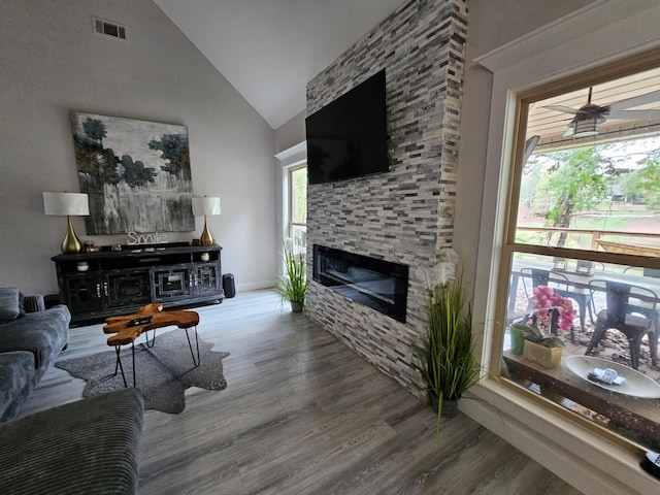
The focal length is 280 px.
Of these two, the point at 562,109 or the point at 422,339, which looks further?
the point at 422,339

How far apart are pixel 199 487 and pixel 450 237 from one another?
208 centimetres

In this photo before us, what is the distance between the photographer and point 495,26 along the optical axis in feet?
5.43

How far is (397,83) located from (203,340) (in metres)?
3.06

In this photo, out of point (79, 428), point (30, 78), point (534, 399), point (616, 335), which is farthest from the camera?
point (30, 78)

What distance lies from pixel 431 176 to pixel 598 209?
0.89 metres

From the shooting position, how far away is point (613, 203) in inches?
53.9

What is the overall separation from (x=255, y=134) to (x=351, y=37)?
2.53 meters

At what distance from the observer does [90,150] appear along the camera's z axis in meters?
3.51

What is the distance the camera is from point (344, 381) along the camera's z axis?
7.52ft

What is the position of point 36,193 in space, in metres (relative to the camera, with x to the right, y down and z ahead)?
(-3.54, -0.65, 3.32)

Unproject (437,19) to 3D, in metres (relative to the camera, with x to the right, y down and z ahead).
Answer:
(0.71, -1.50, 1.81)

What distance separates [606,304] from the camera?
1441 millimetres

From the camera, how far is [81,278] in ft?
10.7

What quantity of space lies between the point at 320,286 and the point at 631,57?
2.90m

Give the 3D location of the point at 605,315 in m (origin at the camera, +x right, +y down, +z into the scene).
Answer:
(1.46, 0.36, 1.46)

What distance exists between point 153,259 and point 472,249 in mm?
3889

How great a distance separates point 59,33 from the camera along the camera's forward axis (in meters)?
3.23

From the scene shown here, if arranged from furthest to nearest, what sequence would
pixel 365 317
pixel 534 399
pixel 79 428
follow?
pixel 365 317
pixel 534 399
pixel 79 428

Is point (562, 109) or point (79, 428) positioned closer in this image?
point (79, 428)

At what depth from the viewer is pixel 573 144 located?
150cm

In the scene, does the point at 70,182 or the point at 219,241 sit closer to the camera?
the point at 70,182

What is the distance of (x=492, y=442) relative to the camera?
5.59 ft
